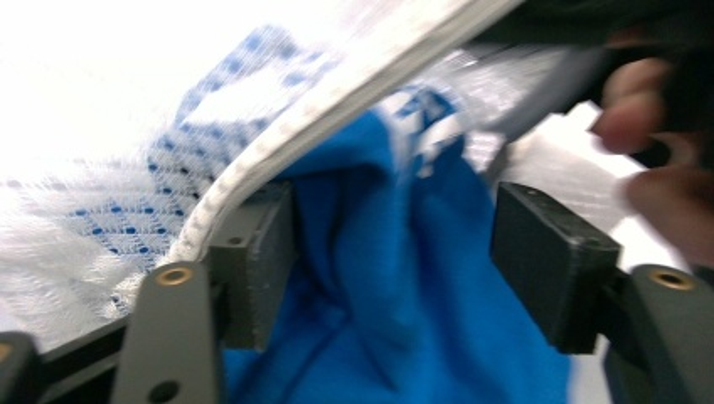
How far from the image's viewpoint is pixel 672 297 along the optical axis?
0.204 feet

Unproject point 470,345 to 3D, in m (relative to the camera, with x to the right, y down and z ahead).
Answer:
(0.049, 0.061, 0.154)

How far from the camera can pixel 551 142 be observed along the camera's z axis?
0.935 ft

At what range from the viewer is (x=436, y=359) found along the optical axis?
150mm

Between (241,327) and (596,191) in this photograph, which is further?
(596,191)

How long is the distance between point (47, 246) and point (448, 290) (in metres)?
0.15

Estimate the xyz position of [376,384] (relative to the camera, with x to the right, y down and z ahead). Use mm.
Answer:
(7, 64, 127)

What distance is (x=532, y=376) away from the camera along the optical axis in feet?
0.50

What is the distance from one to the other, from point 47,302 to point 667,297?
0.16 m

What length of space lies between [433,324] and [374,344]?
1.62 inches

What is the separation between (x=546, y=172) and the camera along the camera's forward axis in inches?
10.24

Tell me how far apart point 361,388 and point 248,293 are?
0.07 metres

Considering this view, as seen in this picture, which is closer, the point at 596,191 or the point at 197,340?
the point at 197,340

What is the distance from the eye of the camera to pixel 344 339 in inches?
5.38

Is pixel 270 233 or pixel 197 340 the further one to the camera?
pixel 270 233

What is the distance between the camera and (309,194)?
0.12 m

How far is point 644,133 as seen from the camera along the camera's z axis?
0.11m
